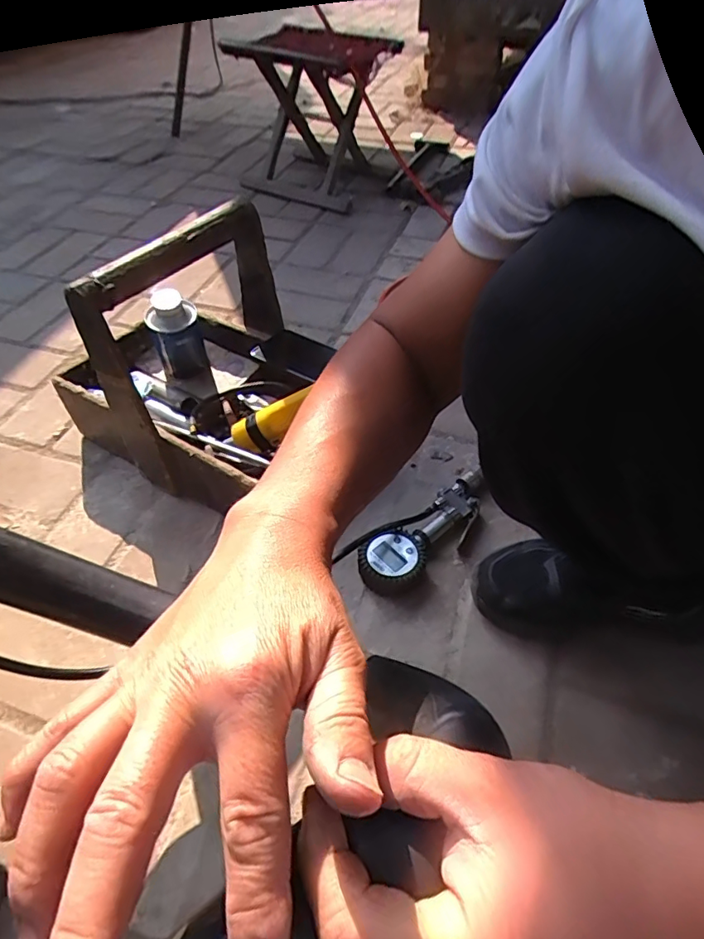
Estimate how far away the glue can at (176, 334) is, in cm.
70.7
